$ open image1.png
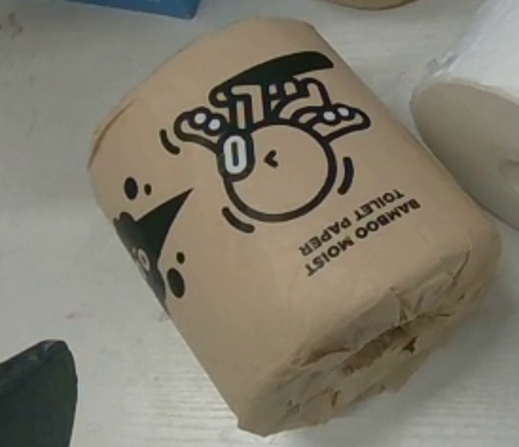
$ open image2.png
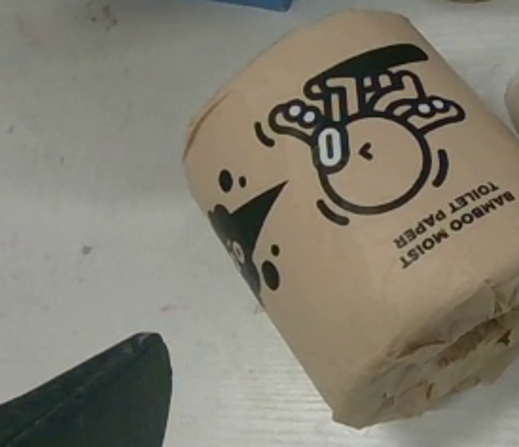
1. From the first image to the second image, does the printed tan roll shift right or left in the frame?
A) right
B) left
A
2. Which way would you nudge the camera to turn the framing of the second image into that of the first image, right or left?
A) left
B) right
B
